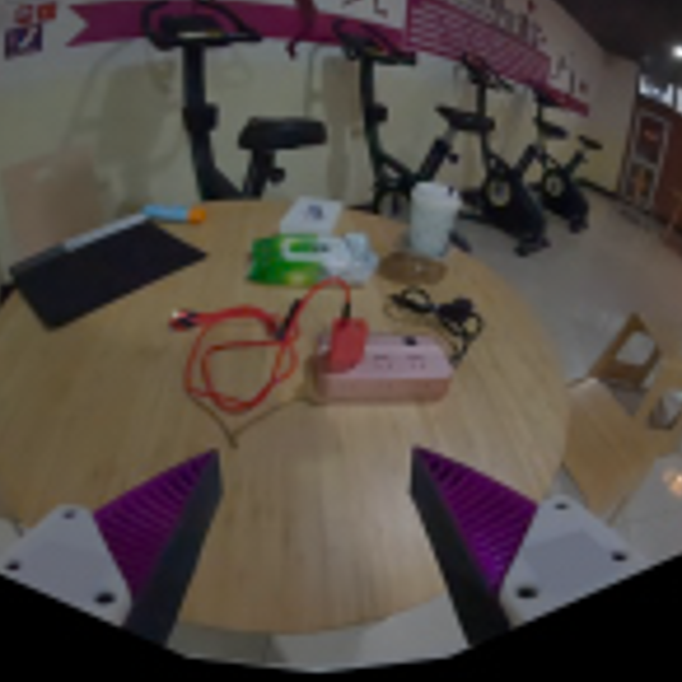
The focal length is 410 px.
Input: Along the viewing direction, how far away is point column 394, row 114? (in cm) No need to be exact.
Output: 264 cm
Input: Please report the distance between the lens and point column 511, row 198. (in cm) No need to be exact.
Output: 294 cm
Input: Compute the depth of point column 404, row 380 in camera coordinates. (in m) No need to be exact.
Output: 0.46 m
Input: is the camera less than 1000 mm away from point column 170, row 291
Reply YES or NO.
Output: YES
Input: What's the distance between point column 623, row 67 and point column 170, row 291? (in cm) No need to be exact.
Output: 783 cm
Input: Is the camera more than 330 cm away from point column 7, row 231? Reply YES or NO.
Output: NO
